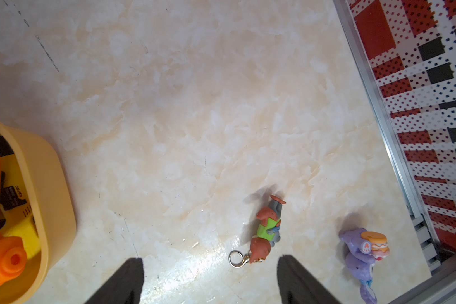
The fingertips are 153 mm off the tabletop.
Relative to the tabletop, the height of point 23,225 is 34 mm.
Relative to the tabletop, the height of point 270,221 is 21 mm.
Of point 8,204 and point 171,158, point 8,204 is higher.
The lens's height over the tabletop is 245 mm.
